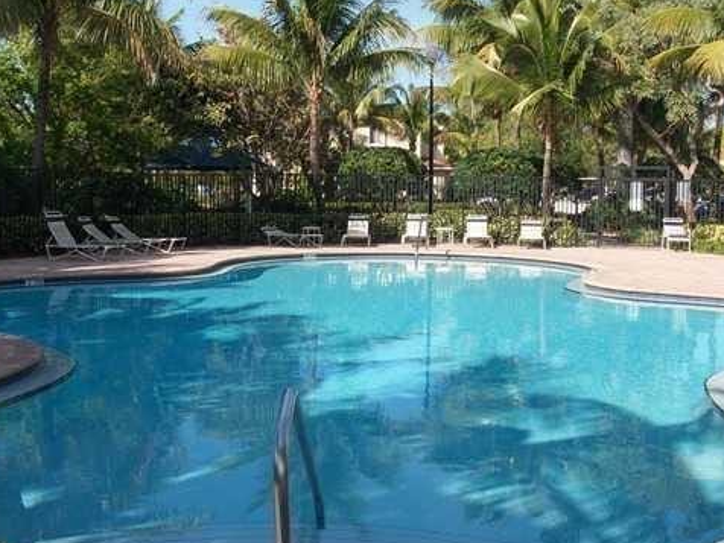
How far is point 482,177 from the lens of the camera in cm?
2437

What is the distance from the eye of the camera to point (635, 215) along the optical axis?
24324 millimetres

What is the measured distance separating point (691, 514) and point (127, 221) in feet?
55.5

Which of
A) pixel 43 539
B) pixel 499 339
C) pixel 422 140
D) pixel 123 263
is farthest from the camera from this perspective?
pixel 422 140

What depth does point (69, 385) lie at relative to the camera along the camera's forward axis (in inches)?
329

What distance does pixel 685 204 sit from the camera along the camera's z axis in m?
24.3

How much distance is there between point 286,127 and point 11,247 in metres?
13.6

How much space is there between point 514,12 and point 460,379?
16.8 m

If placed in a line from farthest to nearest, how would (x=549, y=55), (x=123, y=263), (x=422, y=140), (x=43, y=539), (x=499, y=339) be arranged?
(x=422, y=140), (x=549, y=55), (x=123, y=263), (x=499, y=339), (x=43, y=539)

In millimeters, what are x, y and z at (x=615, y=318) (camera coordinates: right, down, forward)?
(3539, 657, 12485)

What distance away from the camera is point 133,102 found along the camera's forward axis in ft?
85.3

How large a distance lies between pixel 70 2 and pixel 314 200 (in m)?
7.88

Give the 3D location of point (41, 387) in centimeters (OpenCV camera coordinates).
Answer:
(-283, 102, 798)

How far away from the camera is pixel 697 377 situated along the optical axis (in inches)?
348

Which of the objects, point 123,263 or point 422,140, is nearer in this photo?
point 123,263

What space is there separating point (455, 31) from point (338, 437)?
20.8m

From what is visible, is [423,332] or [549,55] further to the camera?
[549,55]

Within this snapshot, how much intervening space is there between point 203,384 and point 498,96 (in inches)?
612

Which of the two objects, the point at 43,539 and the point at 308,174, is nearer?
the point at 43,539

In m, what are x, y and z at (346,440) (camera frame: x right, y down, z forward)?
(-0.12, 1.30, 6.93)

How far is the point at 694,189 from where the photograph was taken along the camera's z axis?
24790 millimetres

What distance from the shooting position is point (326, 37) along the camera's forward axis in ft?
70.8

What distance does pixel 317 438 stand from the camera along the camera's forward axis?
6.97 metres
